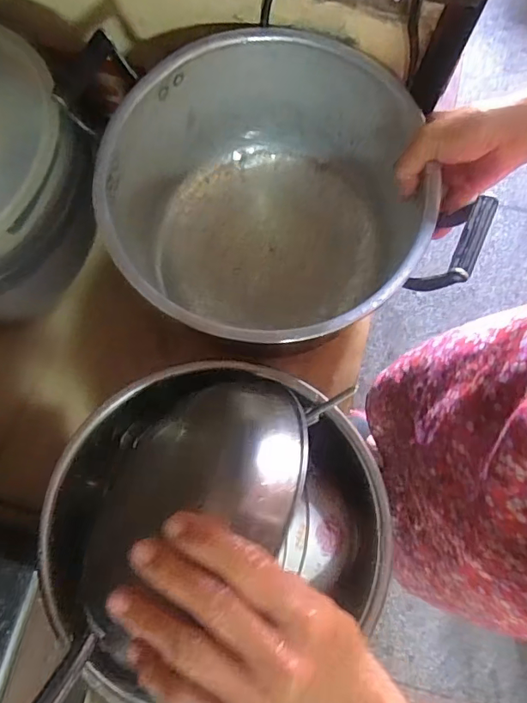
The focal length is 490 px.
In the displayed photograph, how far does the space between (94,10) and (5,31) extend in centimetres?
10.0

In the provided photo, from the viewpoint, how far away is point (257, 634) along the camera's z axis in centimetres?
23.2

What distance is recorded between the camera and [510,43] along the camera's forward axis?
1606 mm

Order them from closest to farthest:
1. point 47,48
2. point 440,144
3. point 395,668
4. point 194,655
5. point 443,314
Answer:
point 194,655 → point 440,144 → point 47,48 → point 395,668 → point 443,314

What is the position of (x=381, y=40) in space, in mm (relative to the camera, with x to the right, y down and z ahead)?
(101, -265, 422)

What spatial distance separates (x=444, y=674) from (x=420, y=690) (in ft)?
0.22

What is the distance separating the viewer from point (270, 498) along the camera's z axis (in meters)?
0.32

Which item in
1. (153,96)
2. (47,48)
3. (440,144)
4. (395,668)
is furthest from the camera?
(395,668)

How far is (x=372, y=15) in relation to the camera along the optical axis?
402mm

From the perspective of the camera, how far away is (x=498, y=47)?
63.18 inches

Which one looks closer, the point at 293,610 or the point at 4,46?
the point at 293,610

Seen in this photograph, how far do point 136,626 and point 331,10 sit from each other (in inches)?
18.27

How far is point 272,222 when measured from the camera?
0.56m

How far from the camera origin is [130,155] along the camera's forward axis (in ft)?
1.49

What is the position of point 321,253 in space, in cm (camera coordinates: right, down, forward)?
(6.5, -11.0, 55.4)

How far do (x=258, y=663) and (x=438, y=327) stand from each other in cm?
122.4

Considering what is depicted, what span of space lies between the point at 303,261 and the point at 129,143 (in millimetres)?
217

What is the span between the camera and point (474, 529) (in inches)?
16.52

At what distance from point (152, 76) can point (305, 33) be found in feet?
0.46

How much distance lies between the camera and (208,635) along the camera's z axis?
9.24 inches

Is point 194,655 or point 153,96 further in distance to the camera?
point 153,96

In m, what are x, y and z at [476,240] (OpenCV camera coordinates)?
(0.152, -0.079, 0.353)
